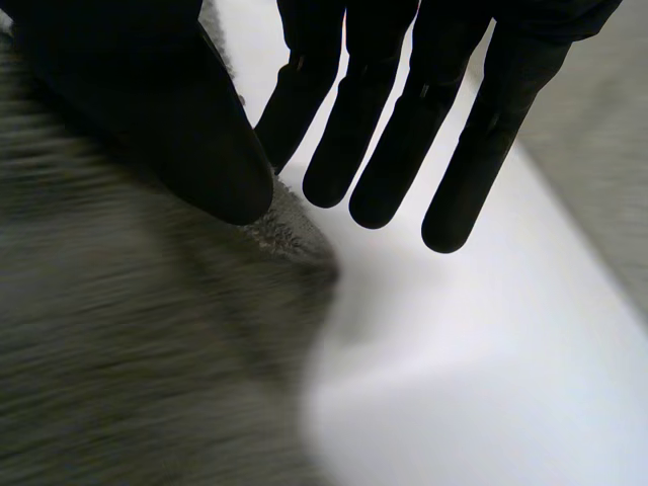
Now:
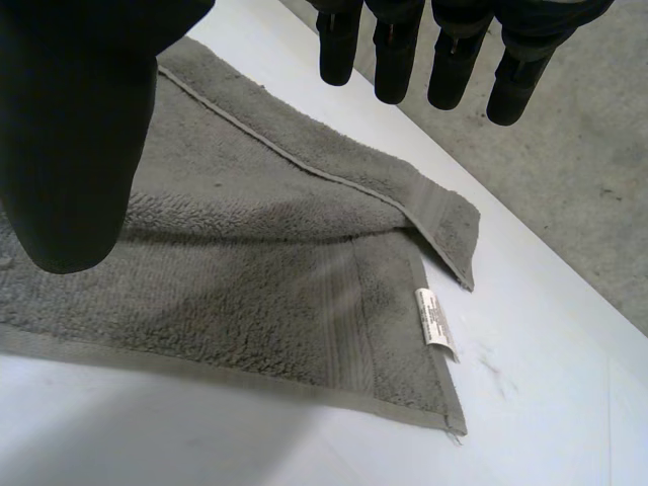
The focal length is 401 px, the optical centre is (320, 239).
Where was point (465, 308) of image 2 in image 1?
out of view
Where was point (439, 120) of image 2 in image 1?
[608, 230]
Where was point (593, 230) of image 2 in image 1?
out of view
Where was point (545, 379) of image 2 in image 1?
out of view
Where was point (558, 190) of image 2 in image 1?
out of view
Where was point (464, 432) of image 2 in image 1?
out of view
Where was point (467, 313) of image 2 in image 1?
out of view
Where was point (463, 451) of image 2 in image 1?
out of view
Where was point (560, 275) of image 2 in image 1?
out of view
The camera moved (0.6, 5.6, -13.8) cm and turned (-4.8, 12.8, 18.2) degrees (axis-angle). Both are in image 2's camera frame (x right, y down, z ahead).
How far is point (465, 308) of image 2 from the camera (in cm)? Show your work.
Same point in image 1: out of view, so can't triangulate
Depth ≈ 33.6 cm
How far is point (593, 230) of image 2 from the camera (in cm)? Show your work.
Same point in image 1: out of view, so can't triangulate
Depth ≈ 56.9 cm
